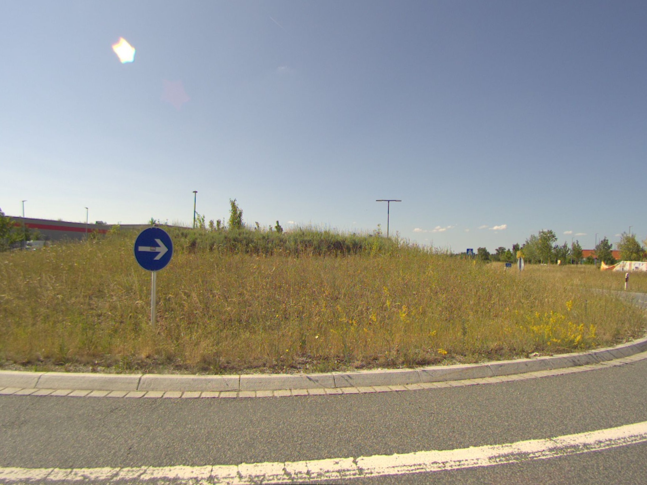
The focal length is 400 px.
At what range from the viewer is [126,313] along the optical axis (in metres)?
6.65

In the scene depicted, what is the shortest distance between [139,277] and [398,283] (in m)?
5.51

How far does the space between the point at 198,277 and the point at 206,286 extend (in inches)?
13.4

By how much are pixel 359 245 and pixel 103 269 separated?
649 cm

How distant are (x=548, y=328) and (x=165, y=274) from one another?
730 centimetres

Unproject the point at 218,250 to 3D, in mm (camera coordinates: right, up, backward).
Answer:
(-2653, -189, -9882)

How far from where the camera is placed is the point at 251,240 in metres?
11.5

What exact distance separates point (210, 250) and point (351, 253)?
13.0 feet

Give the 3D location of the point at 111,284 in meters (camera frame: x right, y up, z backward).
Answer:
(-4.28, -0.82, -7.86)

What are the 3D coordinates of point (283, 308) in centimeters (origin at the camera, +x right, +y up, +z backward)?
(-71, -112, -700)

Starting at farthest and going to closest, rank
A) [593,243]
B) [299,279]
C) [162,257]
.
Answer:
[593,243] → [299,279] → [162,257]

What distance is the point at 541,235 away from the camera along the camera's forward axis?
59074 mm

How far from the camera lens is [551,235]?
194ft

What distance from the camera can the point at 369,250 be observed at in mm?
12327

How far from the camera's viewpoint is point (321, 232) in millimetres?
12638

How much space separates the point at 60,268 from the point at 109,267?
105cm

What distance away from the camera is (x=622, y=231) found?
6387cm

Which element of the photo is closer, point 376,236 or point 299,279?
point 299,279

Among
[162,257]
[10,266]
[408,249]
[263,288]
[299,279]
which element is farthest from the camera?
[408,249]

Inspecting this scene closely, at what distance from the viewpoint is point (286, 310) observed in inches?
266

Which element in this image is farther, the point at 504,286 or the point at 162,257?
the point at 504,286

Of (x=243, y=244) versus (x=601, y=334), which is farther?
(x=243, y=244)

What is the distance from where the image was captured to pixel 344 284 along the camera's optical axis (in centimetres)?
790
